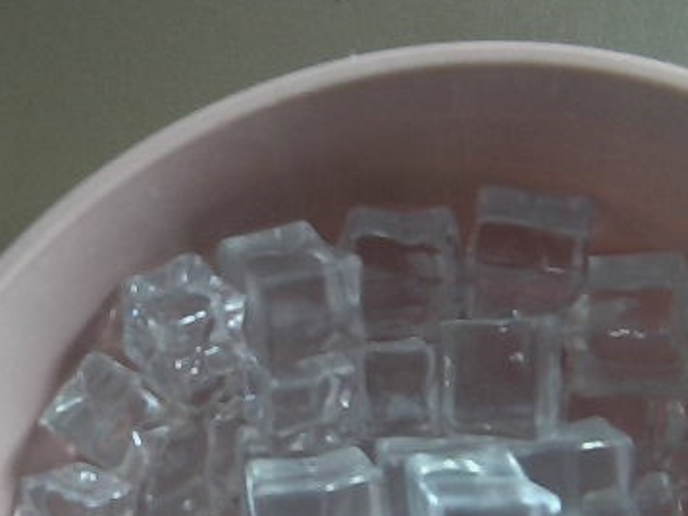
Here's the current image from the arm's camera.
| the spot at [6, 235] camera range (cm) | 23 |
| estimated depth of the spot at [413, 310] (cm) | 18 |
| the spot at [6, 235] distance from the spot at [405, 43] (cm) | 12 |
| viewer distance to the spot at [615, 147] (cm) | 16 |
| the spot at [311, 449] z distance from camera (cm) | 18 |
